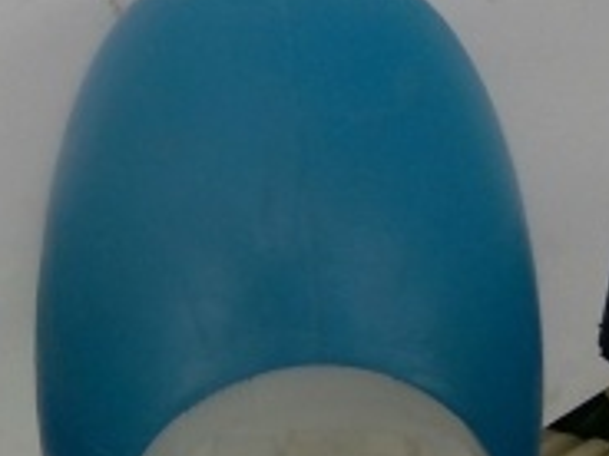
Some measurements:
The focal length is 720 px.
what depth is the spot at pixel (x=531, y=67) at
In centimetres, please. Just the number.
24.5

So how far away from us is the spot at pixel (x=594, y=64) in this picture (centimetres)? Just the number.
24.9

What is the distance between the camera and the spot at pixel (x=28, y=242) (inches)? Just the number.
9.3

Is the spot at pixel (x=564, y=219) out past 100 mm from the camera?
Yes.

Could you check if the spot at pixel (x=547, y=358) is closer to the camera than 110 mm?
No.

